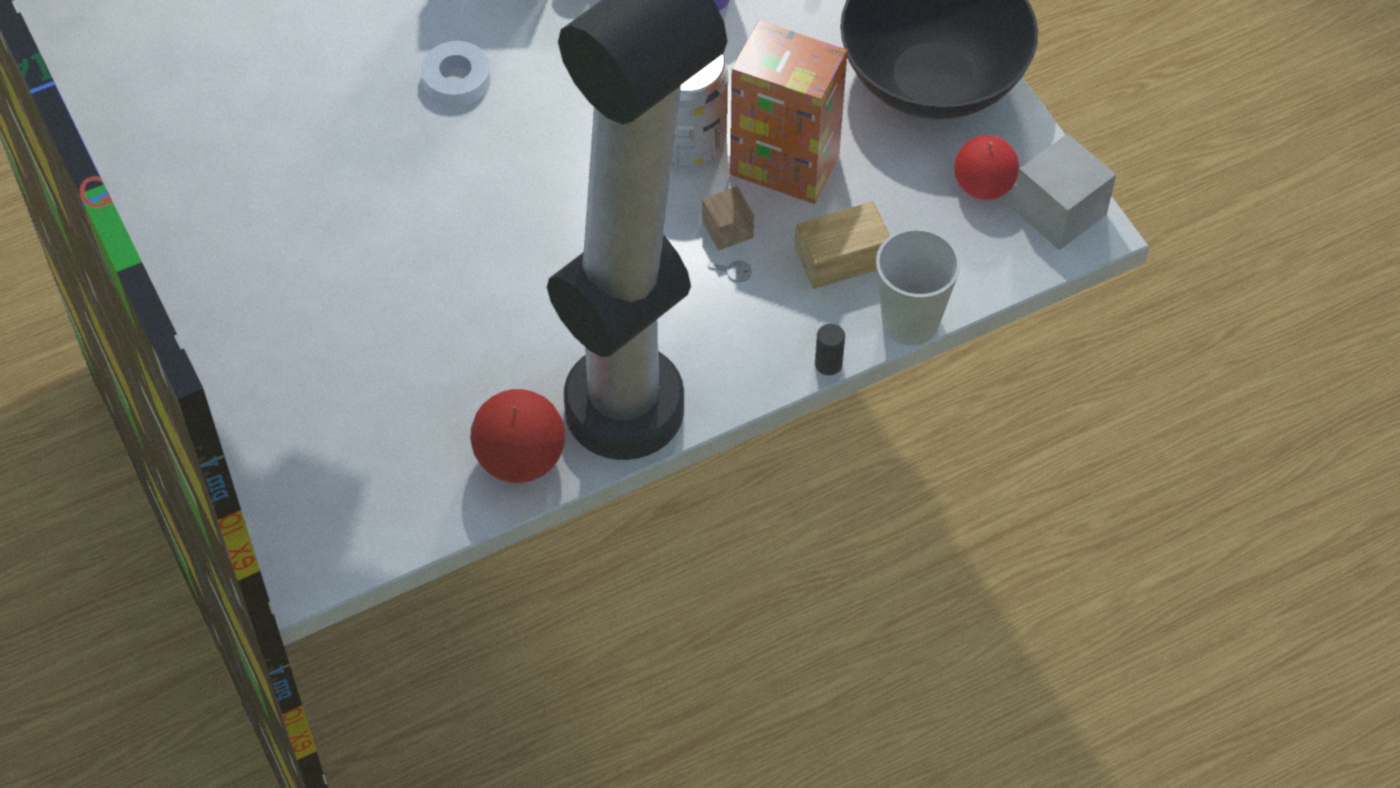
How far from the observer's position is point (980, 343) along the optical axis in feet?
10.998

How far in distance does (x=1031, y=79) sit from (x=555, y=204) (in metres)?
1.357

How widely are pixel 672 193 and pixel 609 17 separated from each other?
2.152 ft

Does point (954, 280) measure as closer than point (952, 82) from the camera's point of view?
Yes

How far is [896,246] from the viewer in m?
2.283

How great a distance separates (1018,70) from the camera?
2.442 m

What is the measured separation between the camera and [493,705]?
3.072 m

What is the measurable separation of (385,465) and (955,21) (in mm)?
735

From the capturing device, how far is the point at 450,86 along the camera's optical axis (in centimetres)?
246.0

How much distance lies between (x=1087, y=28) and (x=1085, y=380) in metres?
0.603

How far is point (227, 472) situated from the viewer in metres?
1.916

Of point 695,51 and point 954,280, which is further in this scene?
point 954,280

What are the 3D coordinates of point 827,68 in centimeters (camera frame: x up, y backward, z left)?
(29.6, -229.2, -11.6)

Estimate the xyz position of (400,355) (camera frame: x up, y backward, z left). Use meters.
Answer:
(0.035, -2.317, 0.275)

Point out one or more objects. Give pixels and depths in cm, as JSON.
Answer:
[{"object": "cube", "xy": [727, 218], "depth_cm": 235.4}, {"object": "box", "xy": [786, 111], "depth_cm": 230.8}]

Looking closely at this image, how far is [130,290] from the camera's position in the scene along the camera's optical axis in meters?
1.861

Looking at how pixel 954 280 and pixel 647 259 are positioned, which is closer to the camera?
pixel 647 259

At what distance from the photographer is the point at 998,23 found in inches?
97.91
